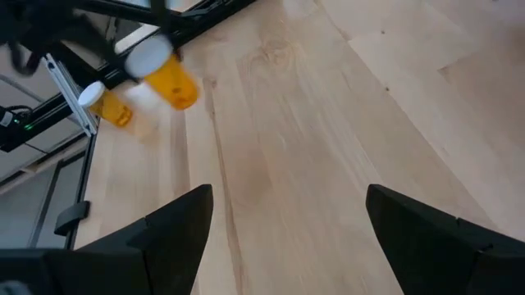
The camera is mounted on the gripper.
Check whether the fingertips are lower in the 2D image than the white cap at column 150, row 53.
Yes.
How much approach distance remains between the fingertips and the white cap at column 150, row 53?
About 17.3cm.
